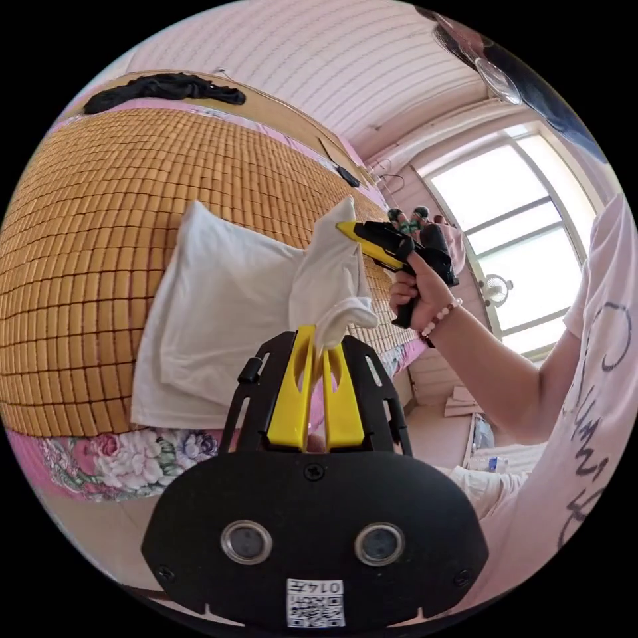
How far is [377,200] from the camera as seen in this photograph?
1132 millimetres

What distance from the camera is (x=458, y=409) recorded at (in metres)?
1.343

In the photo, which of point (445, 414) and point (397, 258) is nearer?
point (397, 258)

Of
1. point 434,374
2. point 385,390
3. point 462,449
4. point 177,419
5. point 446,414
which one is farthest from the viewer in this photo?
point 434,374

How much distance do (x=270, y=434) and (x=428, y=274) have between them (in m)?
0.253

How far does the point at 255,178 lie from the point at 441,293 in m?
0.528

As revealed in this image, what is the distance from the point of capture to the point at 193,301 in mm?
239

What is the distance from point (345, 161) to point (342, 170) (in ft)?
1.032

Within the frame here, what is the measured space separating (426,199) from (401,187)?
32.8cm

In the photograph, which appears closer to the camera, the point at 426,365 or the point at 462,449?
the point at 462,449

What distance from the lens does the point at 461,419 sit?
1.257 m

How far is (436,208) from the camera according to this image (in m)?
1.465

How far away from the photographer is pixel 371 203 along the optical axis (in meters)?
1.009

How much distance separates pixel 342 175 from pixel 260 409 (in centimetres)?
116.7

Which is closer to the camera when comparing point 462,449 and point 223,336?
point 223,336

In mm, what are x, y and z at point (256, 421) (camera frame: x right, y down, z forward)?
(-25, 37, 64)

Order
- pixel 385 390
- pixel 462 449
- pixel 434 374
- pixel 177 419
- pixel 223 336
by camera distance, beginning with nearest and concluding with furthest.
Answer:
pixel 385 390 → pixel 177 419 → pixel 223 336 → pixel 462 449 → pixel 434 374

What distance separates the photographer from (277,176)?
465 mm

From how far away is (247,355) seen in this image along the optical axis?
0.277 meters

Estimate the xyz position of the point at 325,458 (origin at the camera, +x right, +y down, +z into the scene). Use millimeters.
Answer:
(2, 41, 50)

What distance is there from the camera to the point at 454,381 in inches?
62.53

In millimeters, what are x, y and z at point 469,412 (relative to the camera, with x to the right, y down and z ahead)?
(1315, 763, 1243)

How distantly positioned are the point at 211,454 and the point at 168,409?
0.088 m
